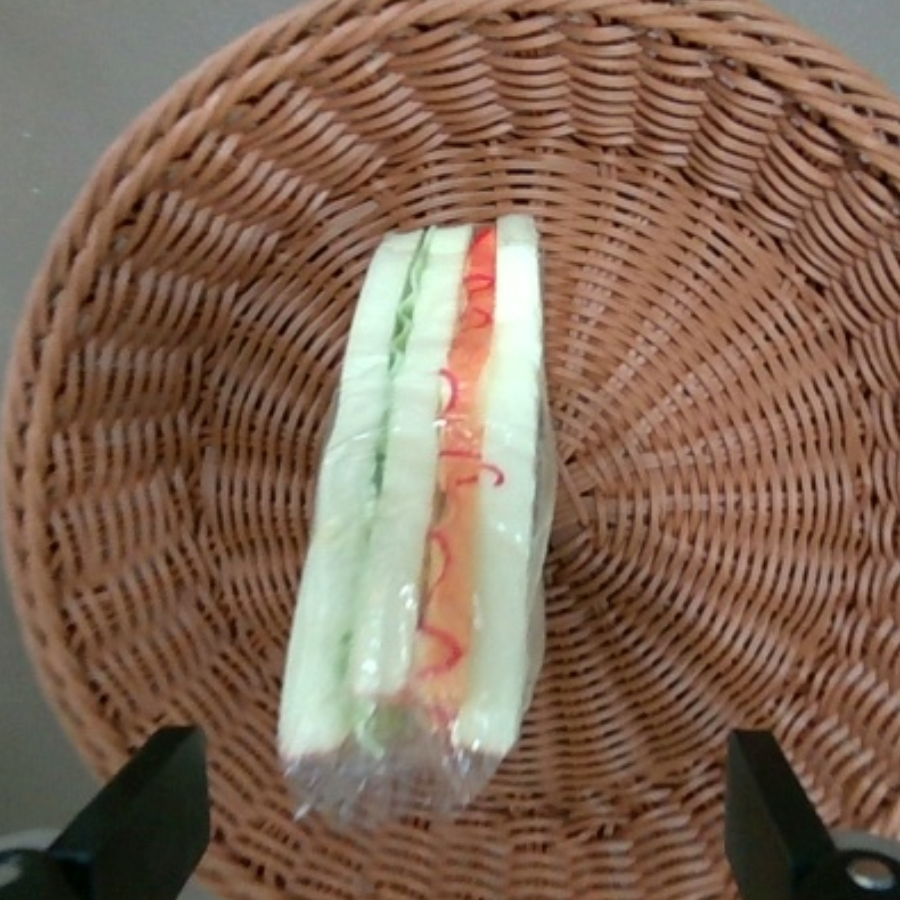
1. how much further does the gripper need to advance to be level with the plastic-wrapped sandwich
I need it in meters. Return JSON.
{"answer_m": 0.034}
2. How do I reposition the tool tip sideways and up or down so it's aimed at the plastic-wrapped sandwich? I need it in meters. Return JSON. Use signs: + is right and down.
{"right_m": -0.013, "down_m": -0.034}
